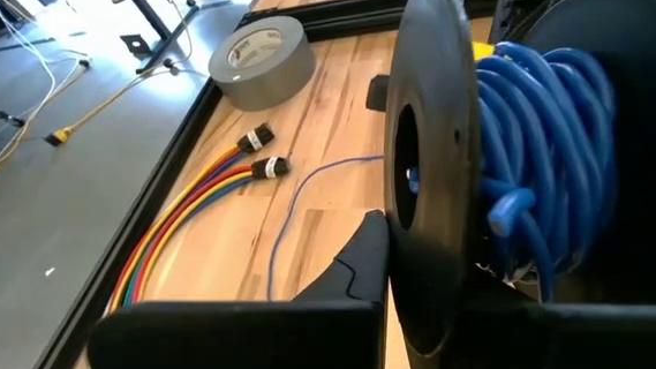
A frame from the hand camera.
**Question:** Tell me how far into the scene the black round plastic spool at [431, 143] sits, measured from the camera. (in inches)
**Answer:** I'd say 2.8 in.

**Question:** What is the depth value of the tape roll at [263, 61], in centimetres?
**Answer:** 46.3 cm from the camera.

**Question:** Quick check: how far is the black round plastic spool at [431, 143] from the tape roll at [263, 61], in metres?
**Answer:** Approximately 0.429 m.

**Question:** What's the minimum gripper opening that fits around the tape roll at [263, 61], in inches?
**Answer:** Approximately 4.9 in.

